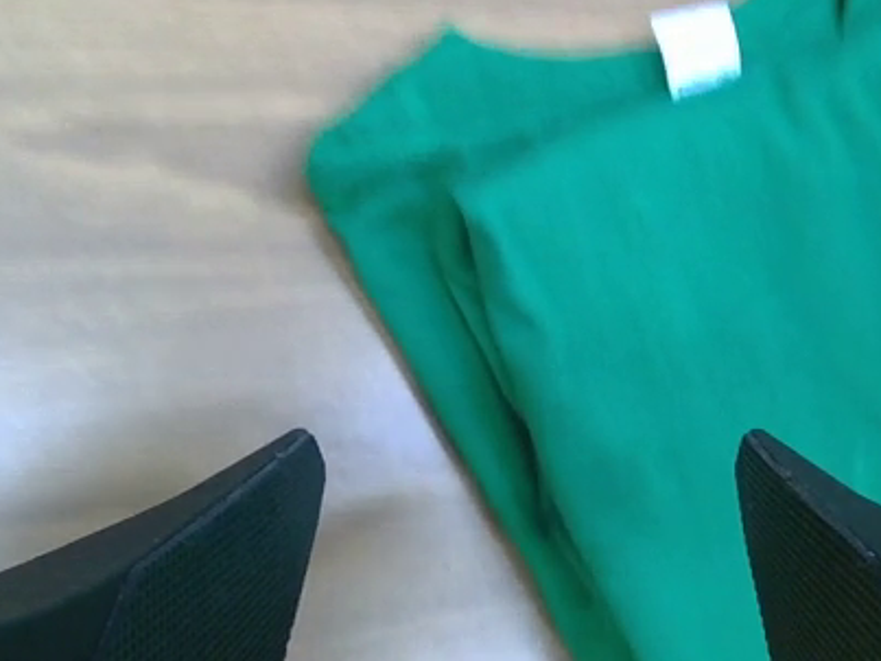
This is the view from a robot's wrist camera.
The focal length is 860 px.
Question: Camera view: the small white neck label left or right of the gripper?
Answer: right

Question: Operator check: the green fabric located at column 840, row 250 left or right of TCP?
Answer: right

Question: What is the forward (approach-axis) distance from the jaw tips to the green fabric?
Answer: about 11.2cm

